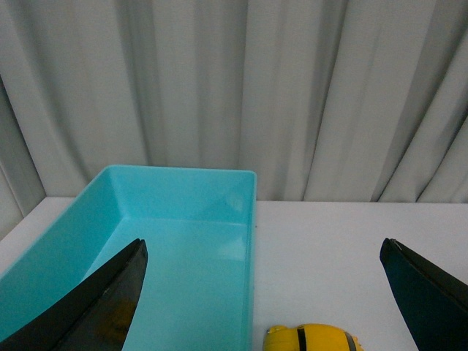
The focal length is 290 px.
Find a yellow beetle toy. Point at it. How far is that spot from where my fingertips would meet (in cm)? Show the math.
Where the fingertips would meet: at (259, 241), depth ≈ 10.2 cm
Yellow beetle toy: at (308, 336), depth ≈ 28.9 cm
Forward = object depth - fingertip depth = 28.9 - 10.2 = 18.7 cm
Right of the fingertips ≈ 6.5 cm
Down from the fingertips ≈ 13.5 cm
Straight-line distance = sqrt(forward^2 + right^2 + down^2) = sqrt(18.7^2 + 6.5^2 + 13.5^2) = 24.0 cm
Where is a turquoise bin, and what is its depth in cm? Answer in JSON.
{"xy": [192, 215], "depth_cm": 49.9}
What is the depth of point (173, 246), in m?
0.455
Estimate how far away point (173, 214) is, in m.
0.501
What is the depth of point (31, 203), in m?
0.534
